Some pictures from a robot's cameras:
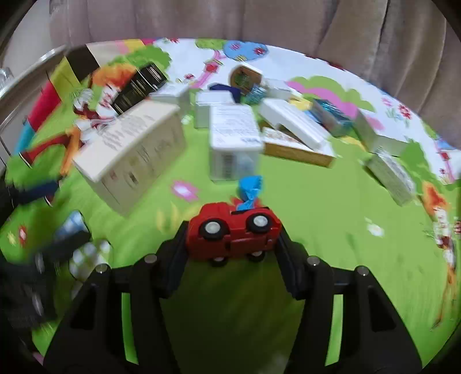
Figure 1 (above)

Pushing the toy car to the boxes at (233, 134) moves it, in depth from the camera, farther
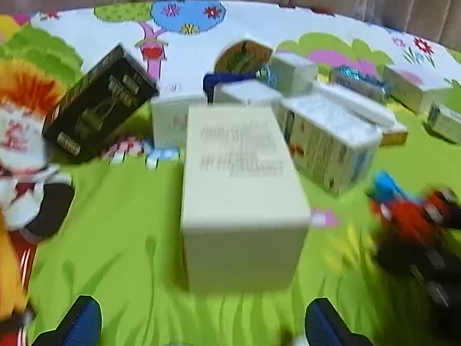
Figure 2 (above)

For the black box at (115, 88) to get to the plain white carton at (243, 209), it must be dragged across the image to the right.
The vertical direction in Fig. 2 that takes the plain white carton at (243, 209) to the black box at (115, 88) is up.
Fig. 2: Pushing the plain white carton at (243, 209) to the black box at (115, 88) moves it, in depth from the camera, farther
